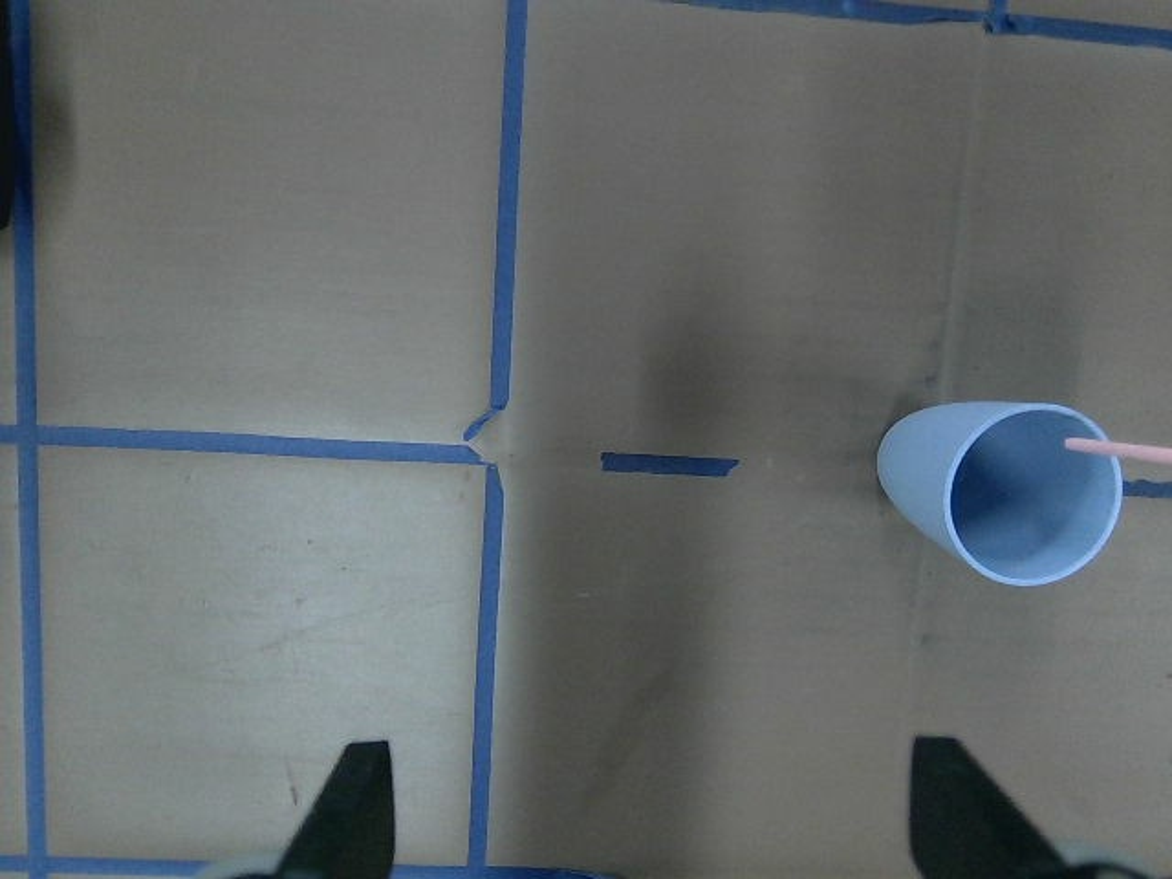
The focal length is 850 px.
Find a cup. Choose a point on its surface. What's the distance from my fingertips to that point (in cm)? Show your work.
Where the fingertips would meet: at (656, 747), depth ~ 16.0 cm
Cup: at (978, 475), depth ~ 45.7 cm
Ahead = object depth - fingertip depth = 45.7 - 16.0 = 29.7 cm
Right of the fingertips ~ 19.6 cm
Down from the fingertips ~ -3.9 cm
Total distance = sqrt(ahead**2 + right**2 + down**2) = sqrt(29.7**2 + 19.6**2 + (-3.9)**2) = 35.8 cm
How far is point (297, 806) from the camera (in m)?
0.469
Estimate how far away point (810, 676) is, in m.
0.475
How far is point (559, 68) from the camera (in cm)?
42.6
